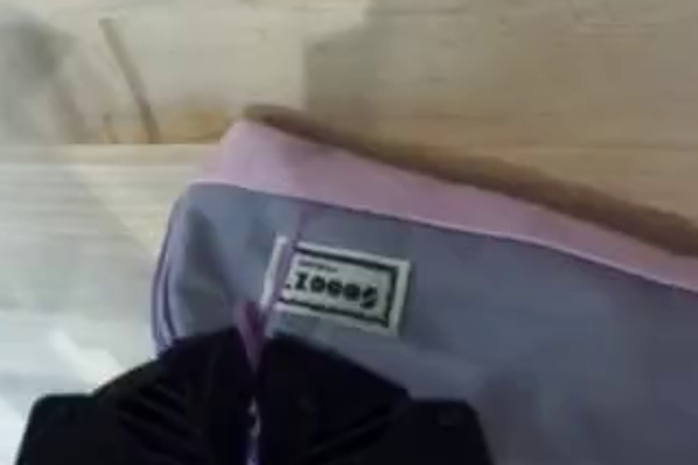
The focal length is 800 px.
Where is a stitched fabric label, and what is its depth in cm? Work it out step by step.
Location: (347, 284)
Opposite edges: (267, 271), (404, 298)
Apparent span = √((404 − 267)² + (298 − 271)²) = 140 px
Actual span ≈ 4.0 cm
Distance from the camera = focal length × actual span / apparent span = 800 × 4.0 / 140 = 22.9 cm
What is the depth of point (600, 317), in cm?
19.8
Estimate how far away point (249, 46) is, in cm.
24.1
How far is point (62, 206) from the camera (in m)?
0.321
